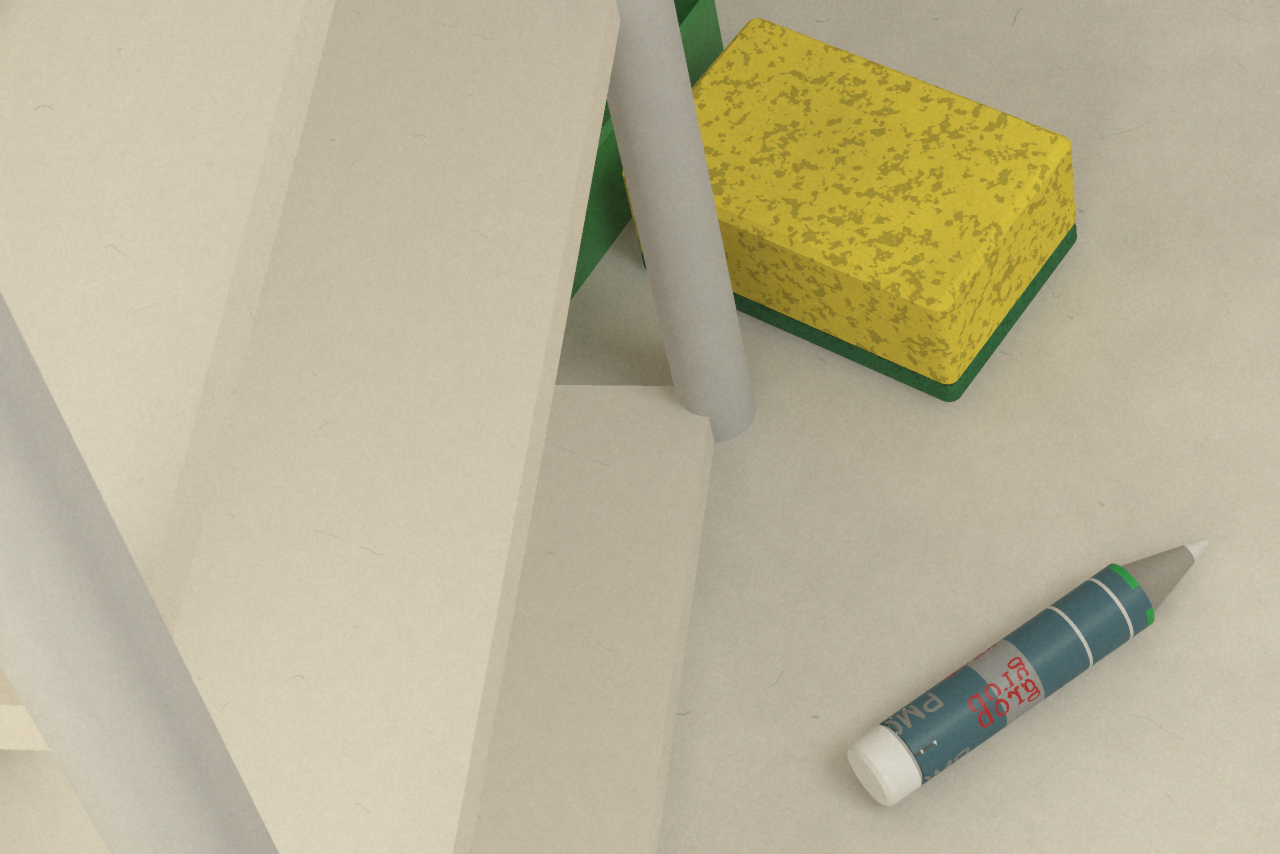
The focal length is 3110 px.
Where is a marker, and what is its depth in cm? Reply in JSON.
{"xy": [1016, 674], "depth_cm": 67.5}
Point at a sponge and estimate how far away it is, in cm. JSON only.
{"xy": [878, 206], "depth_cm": 73.2}
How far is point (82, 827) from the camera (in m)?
0.522
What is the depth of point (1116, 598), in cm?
68.2
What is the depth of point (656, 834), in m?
0.679
